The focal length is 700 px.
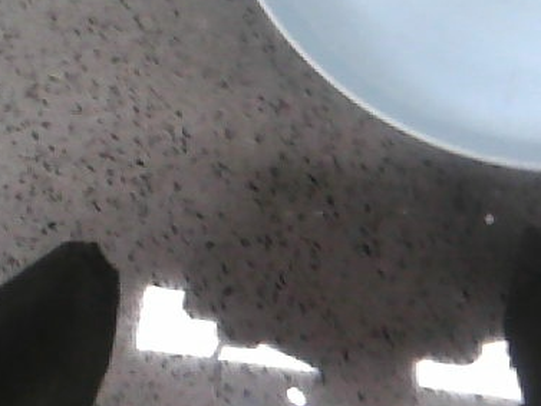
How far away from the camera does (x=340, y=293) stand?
197 mm

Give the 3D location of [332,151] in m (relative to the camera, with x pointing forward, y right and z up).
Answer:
(0.198, 0.017, 0.015)

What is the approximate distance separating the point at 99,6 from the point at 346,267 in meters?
0.10

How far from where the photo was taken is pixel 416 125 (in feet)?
0.58

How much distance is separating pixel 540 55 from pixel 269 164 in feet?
0.27

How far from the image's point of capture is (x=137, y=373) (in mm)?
205

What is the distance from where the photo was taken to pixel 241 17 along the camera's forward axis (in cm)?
20.3

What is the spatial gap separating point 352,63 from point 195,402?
103 mm

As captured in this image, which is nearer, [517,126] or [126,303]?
[517,126]

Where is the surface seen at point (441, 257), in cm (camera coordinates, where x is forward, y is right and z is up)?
(19.3, 4.7, -1.5)

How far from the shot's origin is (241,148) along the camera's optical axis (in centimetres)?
20.2

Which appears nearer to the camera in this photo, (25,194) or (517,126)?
(517,126)

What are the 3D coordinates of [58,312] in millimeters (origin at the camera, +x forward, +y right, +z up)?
(96, -28, -14)

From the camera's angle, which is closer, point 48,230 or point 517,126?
point 517,126

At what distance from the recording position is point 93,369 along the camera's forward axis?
0.11 m

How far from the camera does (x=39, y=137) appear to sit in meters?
0.21

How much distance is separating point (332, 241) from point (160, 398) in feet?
0.21

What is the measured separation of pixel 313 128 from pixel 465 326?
6.8cm

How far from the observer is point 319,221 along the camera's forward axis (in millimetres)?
198

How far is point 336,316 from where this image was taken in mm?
197

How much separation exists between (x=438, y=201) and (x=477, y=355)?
1.66 inches
